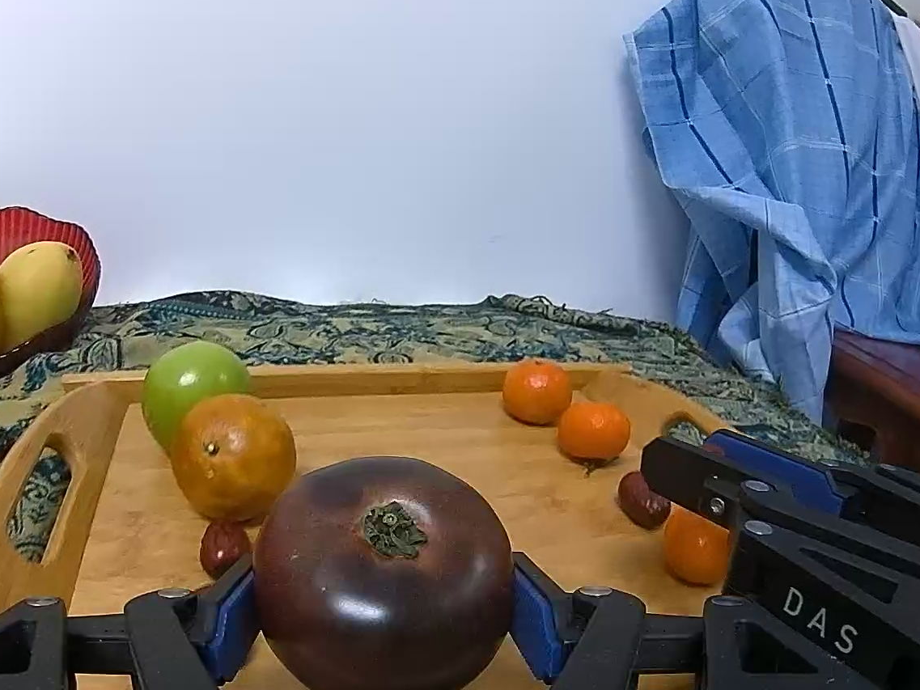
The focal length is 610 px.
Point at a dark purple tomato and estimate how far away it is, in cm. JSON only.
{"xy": [383, 579], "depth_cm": 11.7}
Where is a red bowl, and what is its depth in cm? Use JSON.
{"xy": [2, 230], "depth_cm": 50.6}
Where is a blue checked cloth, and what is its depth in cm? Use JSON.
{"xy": [804, 175], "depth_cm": 60.0}
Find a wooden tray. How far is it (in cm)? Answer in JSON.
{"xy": [432, 425], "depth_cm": 34.8}
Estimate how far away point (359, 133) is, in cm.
65.1
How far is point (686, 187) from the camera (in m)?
0.635
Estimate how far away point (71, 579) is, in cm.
21.2
